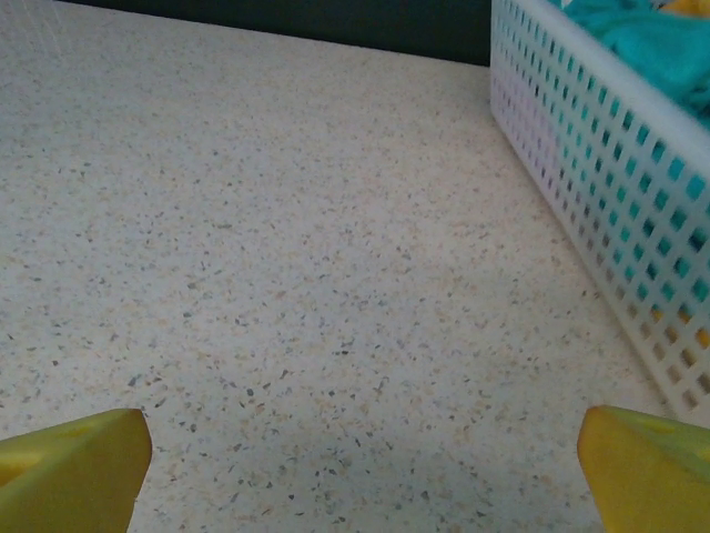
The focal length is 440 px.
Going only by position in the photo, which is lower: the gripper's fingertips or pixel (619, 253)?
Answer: The gripper's fingertips
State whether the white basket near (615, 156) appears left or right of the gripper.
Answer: Right
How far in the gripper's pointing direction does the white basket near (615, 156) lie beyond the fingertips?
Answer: 4.6 inches
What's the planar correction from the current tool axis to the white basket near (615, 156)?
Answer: 4.2 inches right; 1.4 inches up
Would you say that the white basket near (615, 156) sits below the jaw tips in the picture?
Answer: No
